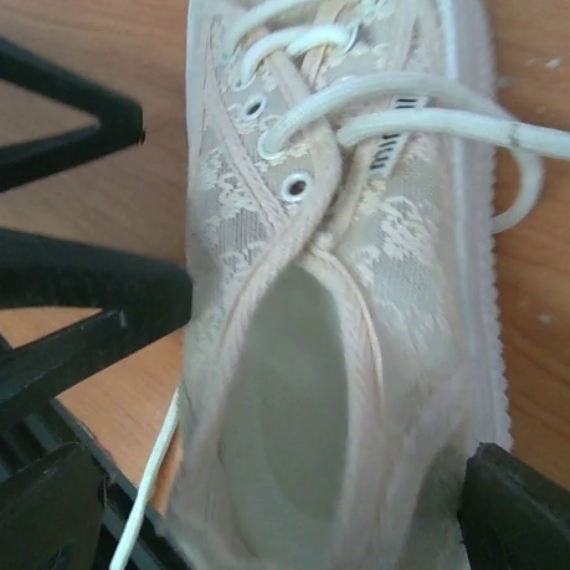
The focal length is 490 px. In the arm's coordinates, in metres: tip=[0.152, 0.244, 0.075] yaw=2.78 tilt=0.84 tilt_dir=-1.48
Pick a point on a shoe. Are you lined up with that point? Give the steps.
Shoe: at (340, 394)
Going straight down, the gripper lands at: (291, 468)
Offset right in the picture ≈ 0.011 m
Offset up in the picture ≈ 0.015 m
Picture right, in the arm's axes = (cos(yaw), sin(yaw)) = (cos(2.78), sin(2.78)) = (-0.935, 0.354)
Picture up, in the arm's axes = (-sin(yaw), cos(yaw)) = (-0.354, -0.935)
Move = offset right × picture right + offset up × picture up = 0.011 × (-0.935, 0.354) + 0.015 × (-0.354, -0.935) = (-0.016, -0.010) m
Goal = tip + move = (0.152, 0.244) + (-0.016, -0.010) = (0.136, 0.234) m
Length of the move = √((-0.016)² + (-0.010)²) = 0.019 m
Lined up (within 0.02 m)? 0.019 < 0.02, so yes
